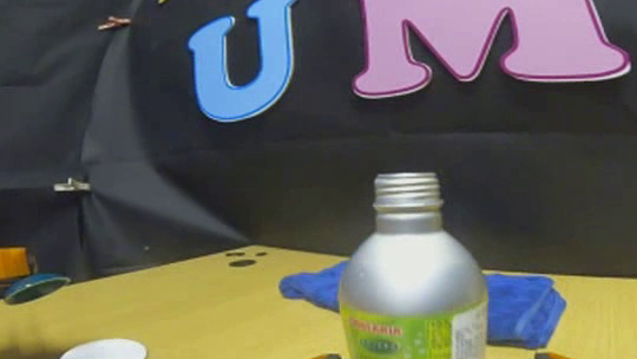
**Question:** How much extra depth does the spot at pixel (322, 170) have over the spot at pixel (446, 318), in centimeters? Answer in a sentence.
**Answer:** Relative to the spot at pixel (446, 318), the spot at pixel (322, 170) is further back by 50.3 cm.

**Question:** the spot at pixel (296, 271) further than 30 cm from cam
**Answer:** yes

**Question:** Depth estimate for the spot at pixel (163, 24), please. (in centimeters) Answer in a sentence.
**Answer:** The spot at pixel (163, 24) has a depth from the camera of 81.8 cm.

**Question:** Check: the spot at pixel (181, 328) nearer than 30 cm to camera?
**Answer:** no

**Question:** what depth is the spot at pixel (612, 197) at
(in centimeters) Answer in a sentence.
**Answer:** Relative to the camera, the spot at pixel (612, 197) sits at a depth of 36.3 cm.

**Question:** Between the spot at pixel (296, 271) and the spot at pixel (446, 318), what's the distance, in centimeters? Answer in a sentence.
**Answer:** Taking depth into account, the spot at pixel (296, 271) and the spot at pixel (446, 318) are 50.9 cm apart.

